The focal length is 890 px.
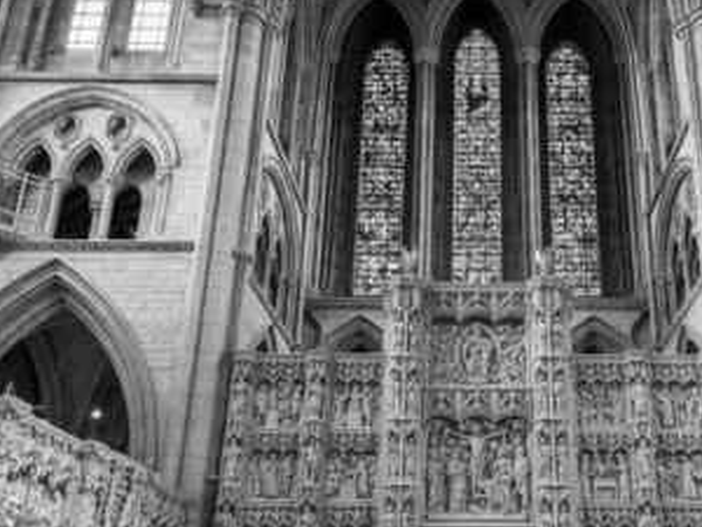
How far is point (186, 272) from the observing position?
17.1 meters

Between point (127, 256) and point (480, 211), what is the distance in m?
11.7

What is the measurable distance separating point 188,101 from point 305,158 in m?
5.87

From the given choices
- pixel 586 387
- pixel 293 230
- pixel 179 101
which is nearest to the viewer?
pixel 586 387

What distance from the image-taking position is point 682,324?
19.2m

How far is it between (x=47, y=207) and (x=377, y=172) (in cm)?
1093

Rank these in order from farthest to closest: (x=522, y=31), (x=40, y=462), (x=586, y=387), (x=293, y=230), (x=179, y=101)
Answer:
(x=522, y=31), (x=293, y=230), (x=179, y=101), (x=586, y=387), (x=40, y=462)

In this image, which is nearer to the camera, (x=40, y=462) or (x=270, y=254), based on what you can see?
(x=40, y=462)

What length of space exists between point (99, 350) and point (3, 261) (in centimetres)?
394

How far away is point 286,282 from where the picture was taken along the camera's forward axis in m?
22.2

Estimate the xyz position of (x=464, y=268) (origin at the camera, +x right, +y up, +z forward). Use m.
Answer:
(3.24, -0.14, 25.19)

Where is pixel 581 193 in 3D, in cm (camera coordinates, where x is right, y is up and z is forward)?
(687, 210, 2605)

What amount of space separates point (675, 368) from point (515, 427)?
3166 mm

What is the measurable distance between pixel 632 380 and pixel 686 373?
3.43 ft

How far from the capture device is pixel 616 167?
26.0 meters

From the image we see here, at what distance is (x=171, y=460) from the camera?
613 inches

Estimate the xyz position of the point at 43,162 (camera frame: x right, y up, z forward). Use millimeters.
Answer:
(-6232, 2050, 19513)

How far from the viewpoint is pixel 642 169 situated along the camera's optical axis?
23.6 metres

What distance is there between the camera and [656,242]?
22.1 metres

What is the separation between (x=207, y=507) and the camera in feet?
51.5

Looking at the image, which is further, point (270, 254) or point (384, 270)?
point (384, 270)

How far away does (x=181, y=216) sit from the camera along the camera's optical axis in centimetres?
1789

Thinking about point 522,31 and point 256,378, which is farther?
point 522,31
